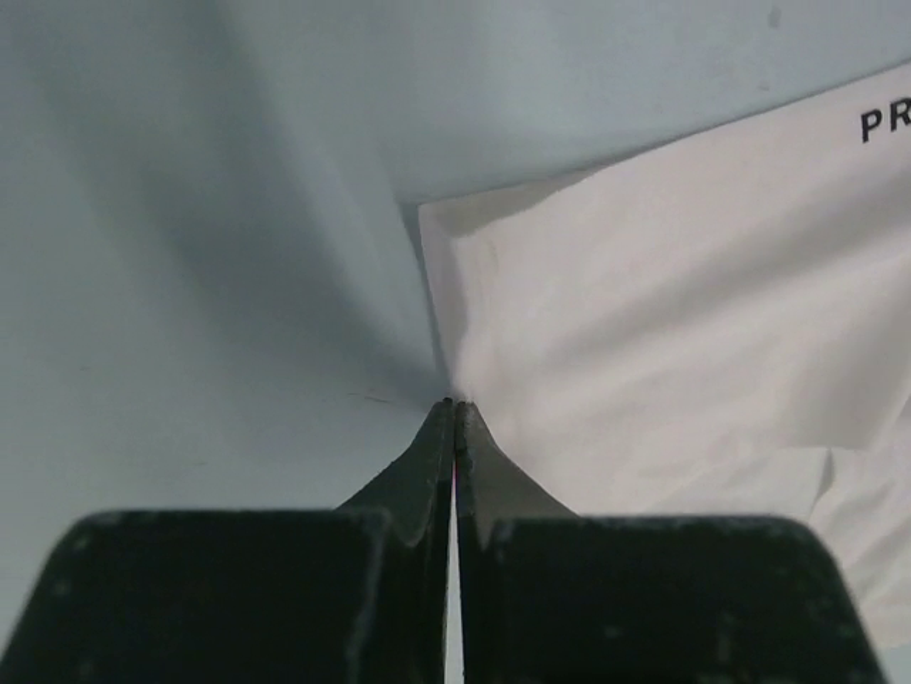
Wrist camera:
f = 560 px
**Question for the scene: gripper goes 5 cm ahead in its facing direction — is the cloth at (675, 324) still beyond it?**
no

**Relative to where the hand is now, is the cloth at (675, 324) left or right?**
Relative to the end effector, the cloth at (675, 324) falls on the right.

